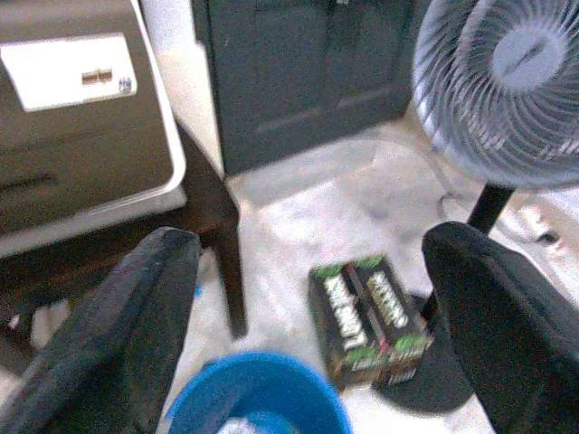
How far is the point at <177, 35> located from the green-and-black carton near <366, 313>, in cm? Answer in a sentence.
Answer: A string stretched from the point at <177, 35> to the green-and-black carton near <366, 313> would measure 71.2 cm.
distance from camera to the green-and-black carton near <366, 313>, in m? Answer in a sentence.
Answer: In this image, the depth of the green-and-black carton near <366, 313> is roughly 0.713 m.
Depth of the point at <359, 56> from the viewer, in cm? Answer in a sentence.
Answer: The estimated depth of the point at <359, 56> from the camera is 110.9 cm.
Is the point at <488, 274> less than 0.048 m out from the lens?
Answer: nope
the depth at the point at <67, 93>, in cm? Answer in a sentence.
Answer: The range from the camera to the point at <67, 93> is 33.1 cm.
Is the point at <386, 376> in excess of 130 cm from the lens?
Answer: nope
